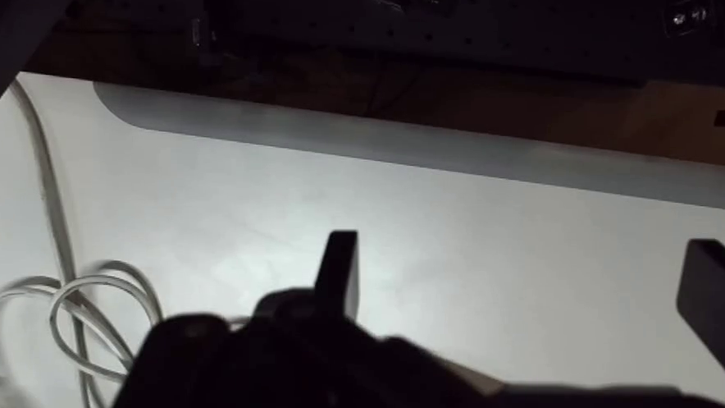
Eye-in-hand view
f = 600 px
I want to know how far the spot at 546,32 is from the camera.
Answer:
~0.466 m.
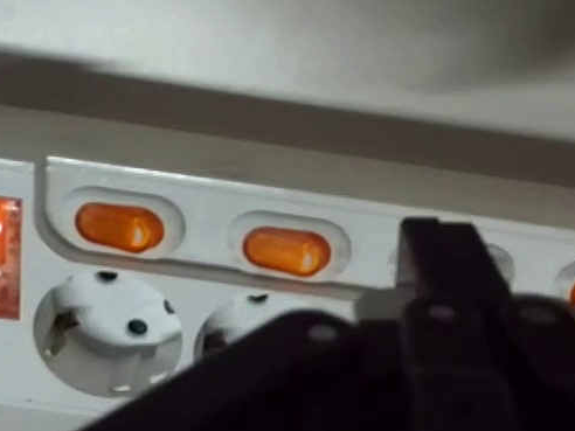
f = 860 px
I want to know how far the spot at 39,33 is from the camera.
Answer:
~0.229 m.
